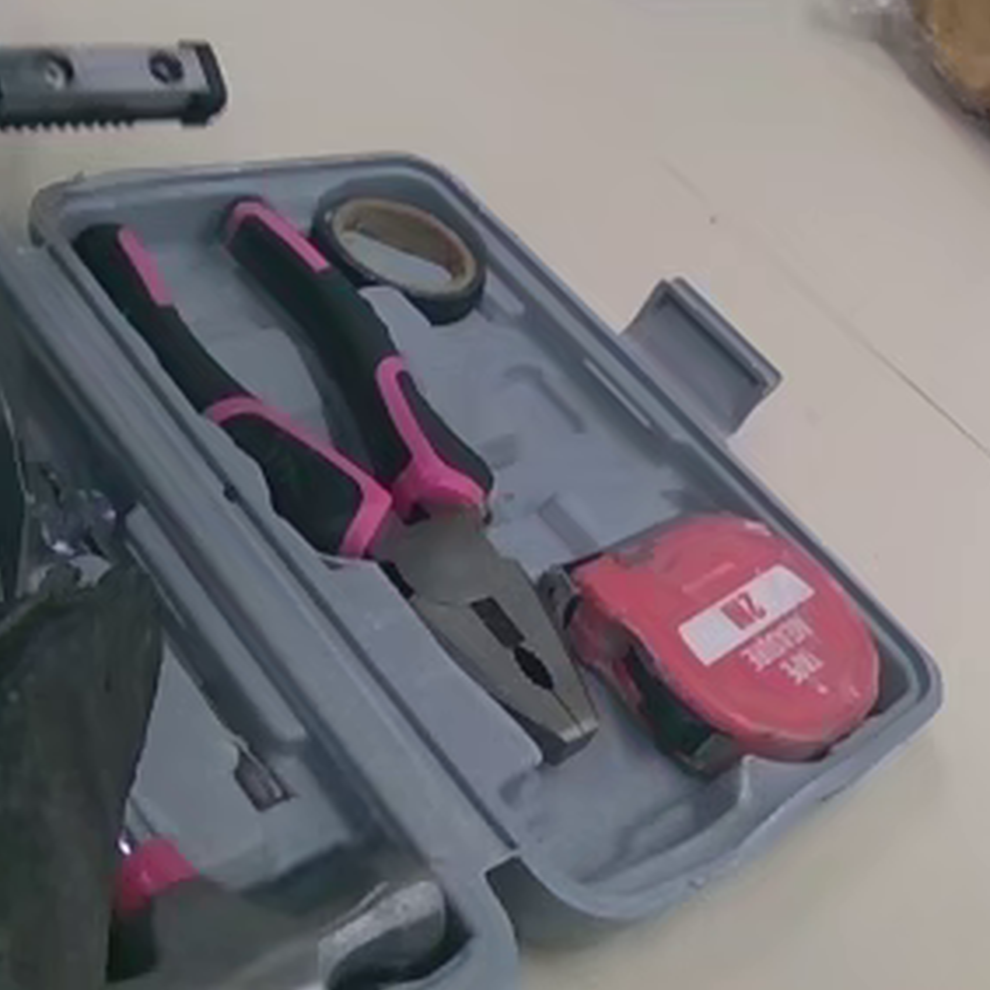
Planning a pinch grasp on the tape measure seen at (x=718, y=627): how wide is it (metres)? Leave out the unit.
0.056
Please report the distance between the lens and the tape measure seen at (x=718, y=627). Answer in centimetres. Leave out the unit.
27.3
